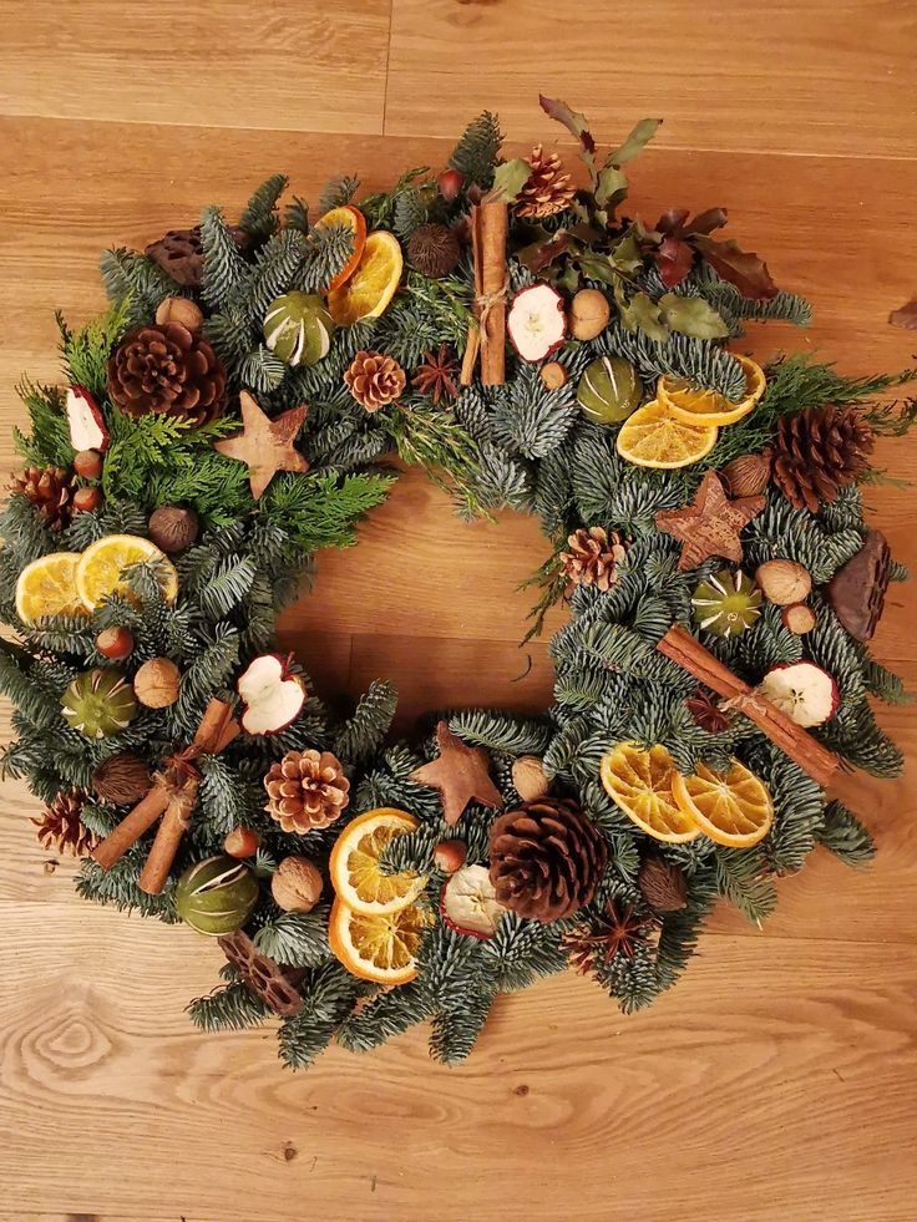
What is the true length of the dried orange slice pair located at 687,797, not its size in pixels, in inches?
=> about 3.5 in
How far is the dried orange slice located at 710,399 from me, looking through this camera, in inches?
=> about 25.7 in
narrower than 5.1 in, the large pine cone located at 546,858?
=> yep
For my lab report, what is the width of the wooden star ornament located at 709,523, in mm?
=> about 47 mm
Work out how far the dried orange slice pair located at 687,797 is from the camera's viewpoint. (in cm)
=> about 64.9 cm
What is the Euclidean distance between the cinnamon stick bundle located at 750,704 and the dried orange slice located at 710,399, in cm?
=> about 15.5 cm
